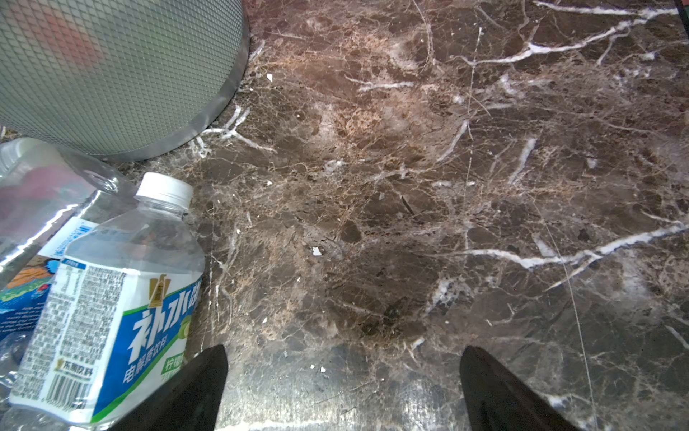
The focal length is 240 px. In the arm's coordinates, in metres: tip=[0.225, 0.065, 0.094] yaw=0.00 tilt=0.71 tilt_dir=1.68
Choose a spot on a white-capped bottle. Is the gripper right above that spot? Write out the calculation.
White-capped bottle: pixel (112, 309)
Where the gripper would land: (350, 326)
Offset right in the image ~ -0.123 m
Offset up in the image ~ 0.016 m
Image right, in the arm's axes = (cos(yaw), sin(yaw)) = (cos(0.00), sin(0.00)) = (1.000, 0.000)
Image up, in the arm's axes = (-sin(yaw), cos(yaw)) = (0.000, 1.000)
Move = offset right * image right + offset up * image up = -0.123 * (1.000, 0.000) + 0.016 * (0.000, 1.000) = (-0.123, 0.016) m
New position = tip + move = (0.225, 0.065) + (-0.123, 0.016) = (0.102, 0.081) m
Distance to move = sqrt((-0.123)**2 + 0.016**2) = 0.124 m
Lined up (within 0.02 m)? 0.124 >= 0.02, so no
